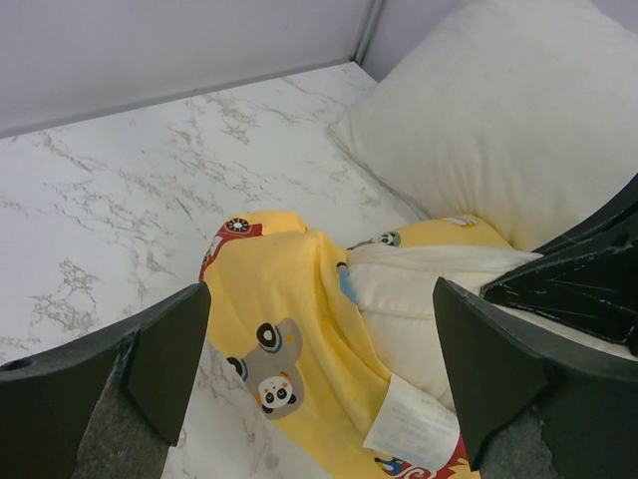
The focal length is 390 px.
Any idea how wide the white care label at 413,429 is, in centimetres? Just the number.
5.0
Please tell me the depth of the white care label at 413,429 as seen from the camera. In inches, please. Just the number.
9.3
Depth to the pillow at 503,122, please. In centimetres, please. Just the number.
48.8
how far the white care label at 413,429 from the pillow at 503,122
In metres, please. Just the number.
0.402
